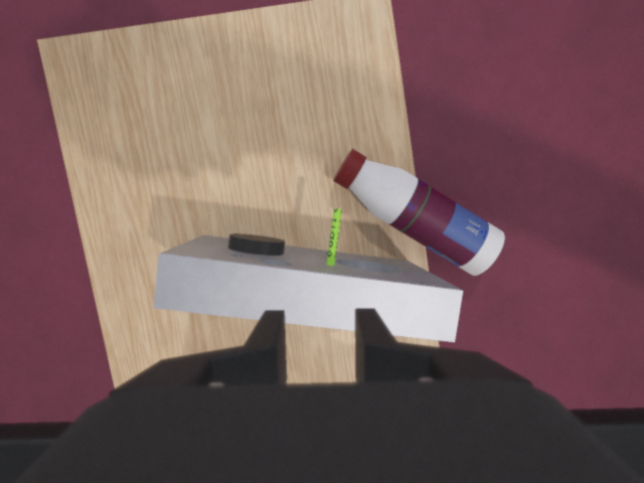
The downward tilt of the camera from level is 83 degrees.
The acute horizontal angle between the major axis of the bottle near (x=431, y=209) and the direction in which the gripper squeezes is 32 degrees.
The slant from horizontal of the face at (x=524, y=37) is 0 degrees.
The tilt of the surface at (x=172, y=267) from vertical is 90 degrees.
